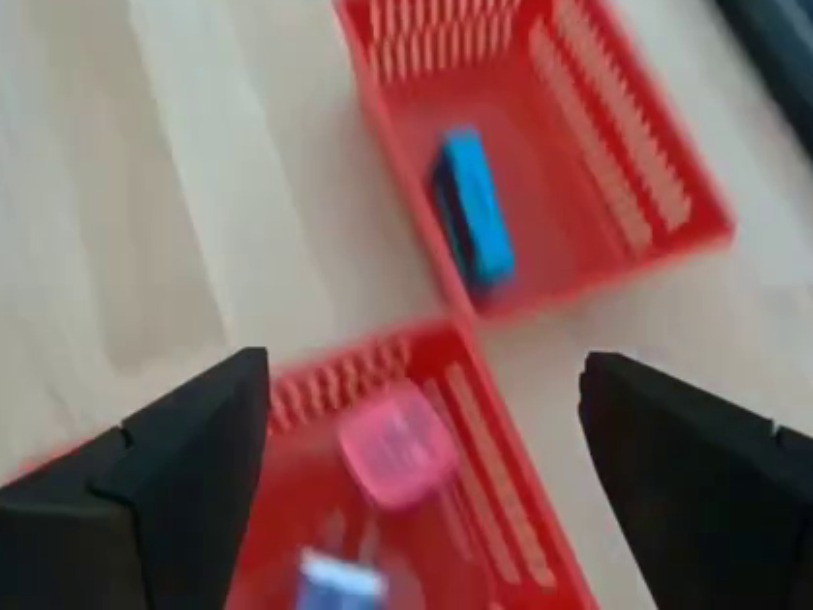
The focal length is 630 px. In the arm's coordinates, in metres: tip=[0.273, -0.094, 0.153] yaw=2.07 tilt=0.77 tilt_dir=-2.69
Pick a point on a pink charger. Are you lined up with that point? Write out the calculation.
Pink charger: pixel (399, 448)
Going straight down, the gripper lands at: (378, 448)
Gap right in the image ≈ 0.007 m
Gap up in the image ≈ 0.001 m
Image right, in the arm's axes = (cos(yaw), sin(yaw)) = (cos(2.07), sin(2.07)) = (-0.479, 0.878)
Image up, in the arm's axes = (-sin(yaw), cos(yaw)) = (-0.878, -0.479)
Move = gap right × image right + gap up × image up = 0.007 × (-0.479, 0.878) + 0.001 × (-0.878, -0.479) = (-0.004, 0.006) m
Goal = tip + move = (0.273, -0.094) + (-0.004, 0.006) = (0.269, -0.088) m
Length of the move = √((-0.004)² + 0.006²) = 0.007 m
Lined up (within 0.02 m)? 0.007 < 0.02, so yes
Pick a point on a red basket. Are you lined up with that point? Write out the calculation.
Red basket: pixel (488, 45)
Going straight down, the gripper lands at: (378, 448)
Gap right in the image ≈ 0.056 m
Gap up in the image ≈ 0.190 m
Image right, in the arm's axes = (cos(yaw), sin(yaw)) = (cos(2.07), sin(2.07)) = (-0.479, 0.878)
Image up, in the arm's axes = (-sin(yaw), cos(yaw)) = (-0.878, -0.479)
Move = gap right × image right + gap up × image up = 0.056 × (-0.479, 0.878) + 0.190 × (-0.878, -0.479) = (-0.194, -0.042) m
Goal = tip + move = (0.273, -0.094) + (-0.194, -0.042) = (0.079, -0.136) m
Length of the move = √((-0.194)² + (-0.042)²) = 0.198 m
Lined up (within 0.02 m)? 0.198 ≥ 0.02, so no
